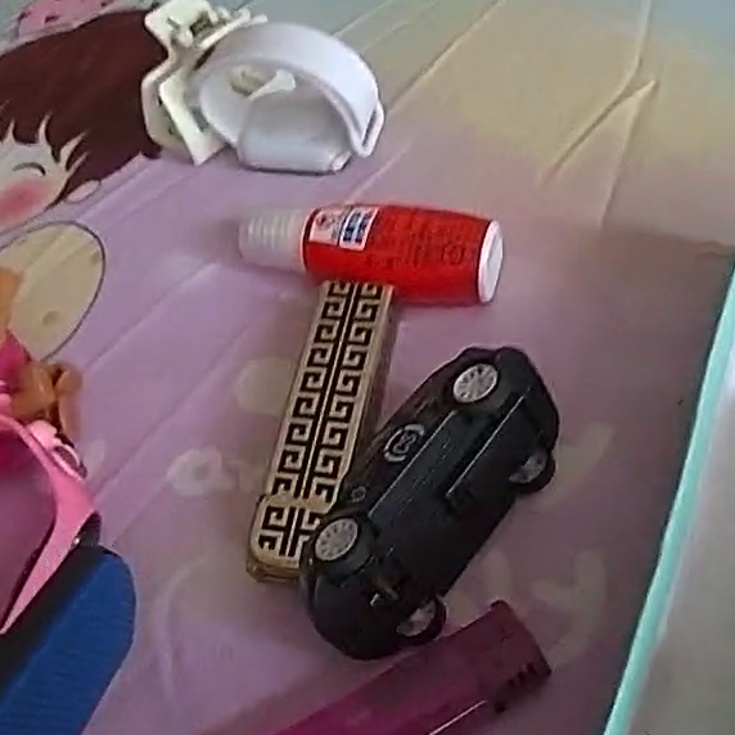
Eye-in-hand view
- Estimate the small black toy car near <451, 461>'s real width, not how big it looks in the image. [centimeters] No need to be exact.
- About 3 cm
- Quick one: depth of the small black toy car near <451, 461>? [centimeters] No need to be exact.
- About 16 cm
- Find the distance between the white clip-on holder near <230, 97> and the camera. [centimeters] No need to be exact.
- About 25 cm
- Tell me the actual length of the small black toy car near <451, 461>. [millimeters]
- About 72 mm
